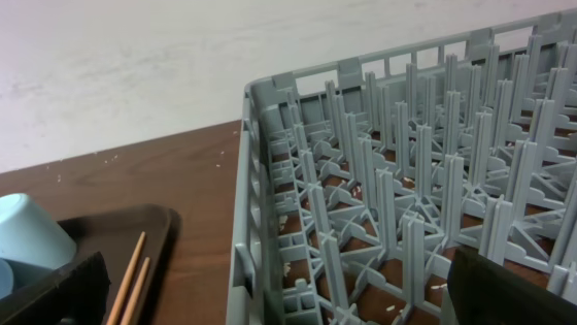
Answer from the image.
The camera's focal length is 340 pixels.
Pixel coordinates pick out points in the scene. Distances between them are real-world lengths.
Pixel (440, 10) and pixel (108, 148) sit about 630 millimetres from each other.
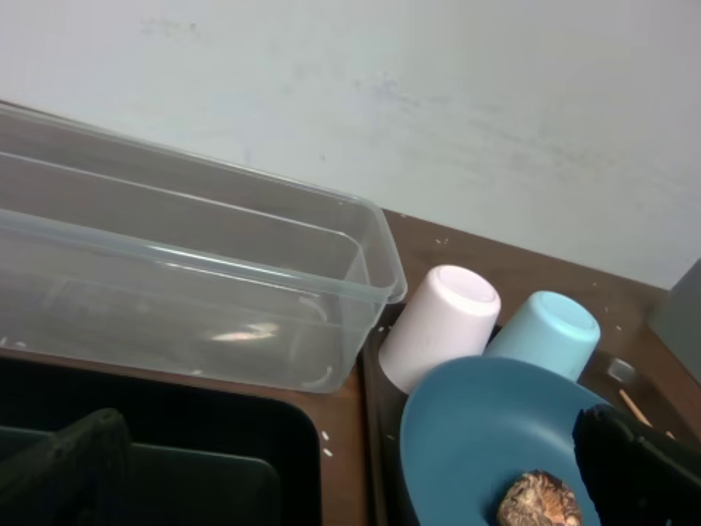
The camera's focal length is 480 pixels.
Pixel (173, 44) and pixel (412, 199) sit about 337 millimetres from each other.
